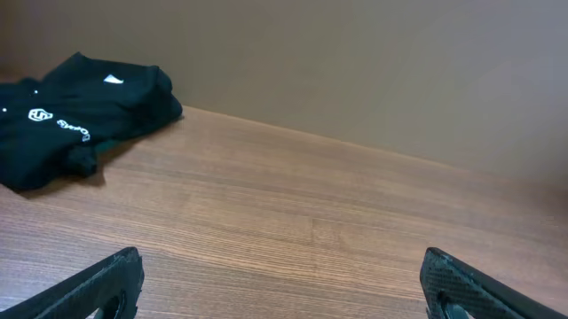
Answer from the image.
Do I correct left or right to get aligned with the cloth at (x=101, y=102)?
The answer is left.
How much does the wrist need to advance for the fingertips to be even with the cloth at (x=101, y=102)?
Around 346 mm to go.
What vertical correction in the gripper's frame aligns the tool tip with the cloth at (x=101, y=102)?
You'd move 37 mm down.
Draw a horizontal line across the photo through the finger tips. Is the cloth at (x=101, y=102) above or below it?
The cloth at (x=101, y=102) appears above the finger tips in the photo.
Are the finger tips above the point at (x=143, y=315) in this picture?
Yes.
